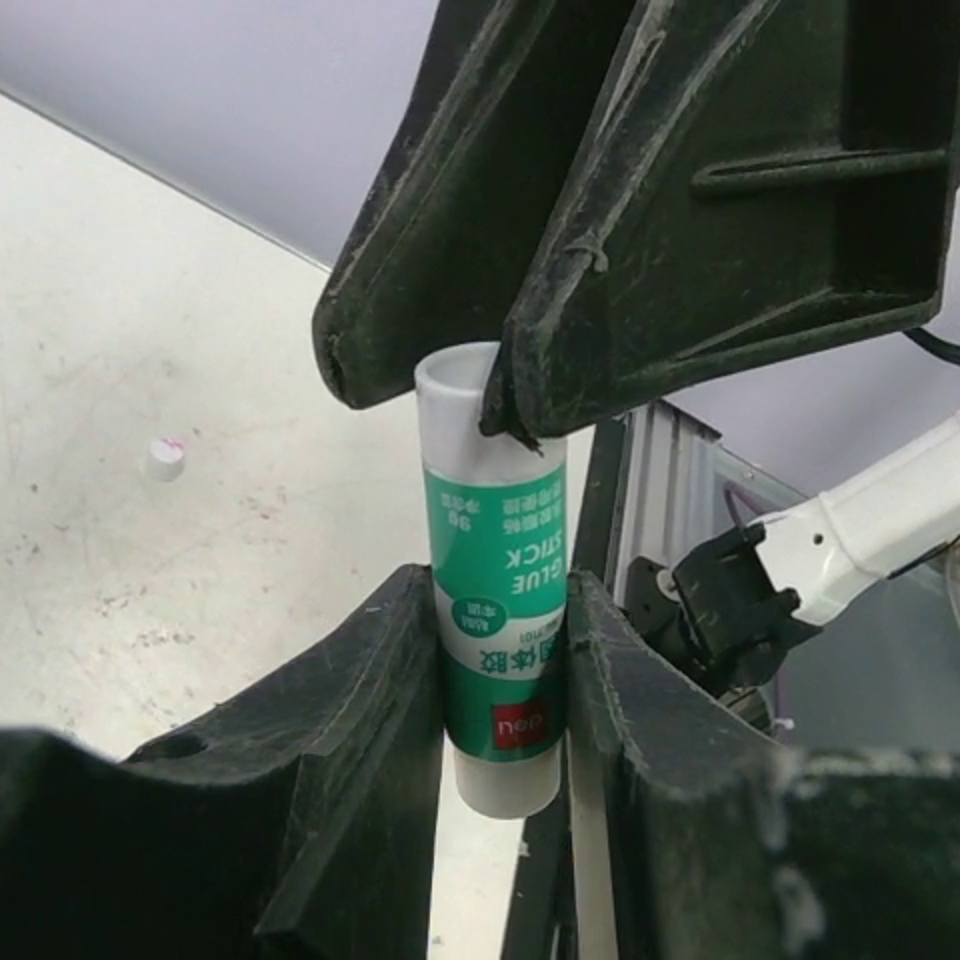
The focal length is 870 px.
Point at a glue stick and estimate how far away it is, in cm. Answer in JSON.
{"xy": [491, 479], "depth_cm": 10.9}
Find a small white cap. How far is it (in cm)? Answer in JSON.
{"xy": [509, 791], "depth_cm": 13.3}
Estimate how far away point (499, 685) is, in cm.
12.5
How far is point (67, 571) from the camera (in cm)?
47.2
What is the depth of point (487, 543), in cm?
11.4
